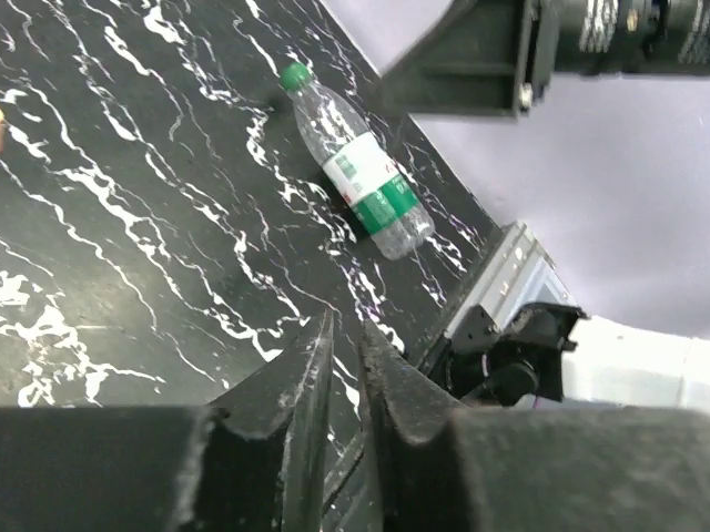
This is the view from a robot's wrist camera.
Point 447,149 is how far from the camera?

66.3 cm

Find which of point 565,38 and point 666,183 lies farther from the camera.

Point 666,183

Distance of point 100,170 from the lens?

38.0 cm

